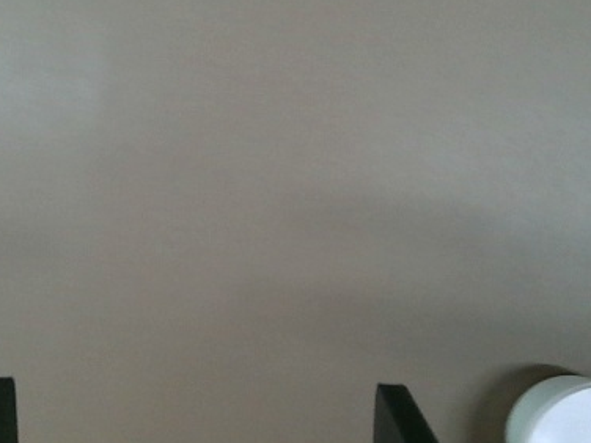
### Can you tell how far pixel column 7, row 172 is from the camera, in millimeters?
approximately 452 mm

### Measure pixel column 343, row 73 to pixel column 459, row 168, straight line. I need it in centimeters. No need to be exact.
approximately 12 cm

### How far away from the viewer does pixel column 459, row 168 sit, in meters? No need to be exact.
approximately 0.50 m

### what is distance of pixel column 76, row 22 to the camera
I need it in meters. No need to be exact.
approximately 0.45 m

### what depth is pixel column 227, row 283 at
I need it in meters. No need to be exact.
approximately 0.49 m

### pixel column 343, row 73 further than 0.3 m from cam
yes

